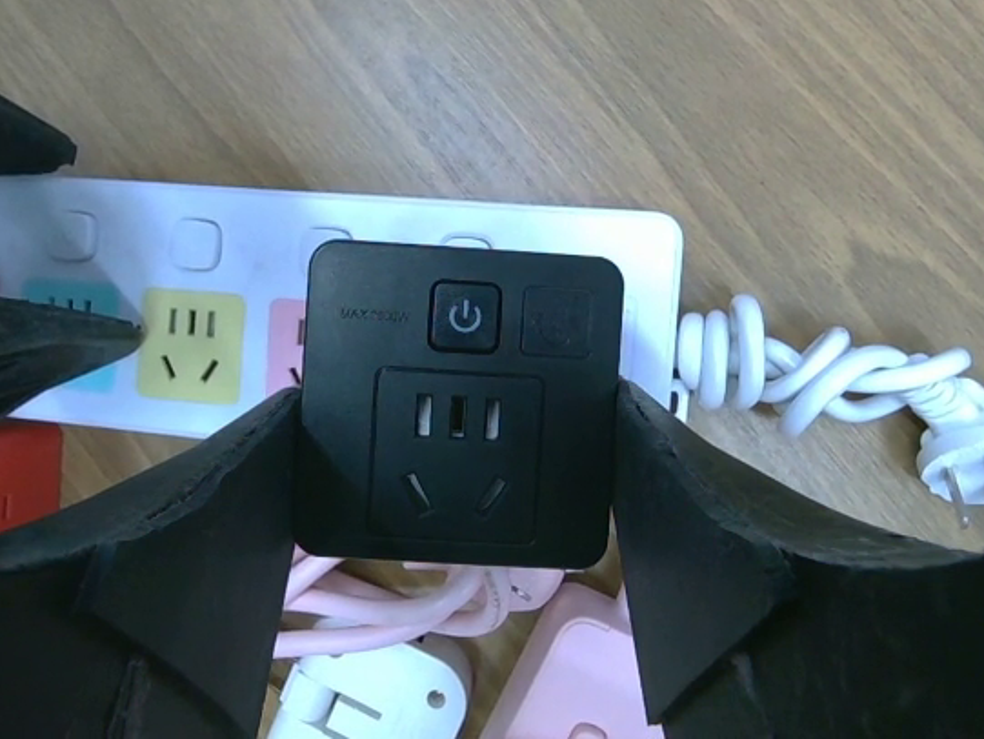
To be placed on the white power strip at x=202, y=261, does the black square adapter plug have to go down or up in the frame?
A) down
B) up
B
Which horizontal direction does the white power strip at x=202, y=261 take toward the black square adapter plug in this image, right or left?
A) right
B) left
A
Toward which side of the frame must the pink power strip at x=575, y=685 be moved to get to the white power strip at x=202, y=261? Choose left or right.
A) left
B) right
A
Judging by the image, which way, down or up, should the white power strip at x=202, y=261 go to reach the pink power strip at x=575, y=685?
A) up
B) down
B
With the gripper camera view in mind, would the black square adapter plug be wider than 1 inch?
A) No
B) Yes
B
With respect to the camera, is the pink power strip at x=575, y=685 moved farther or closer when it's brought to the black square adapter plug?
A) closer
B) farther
A
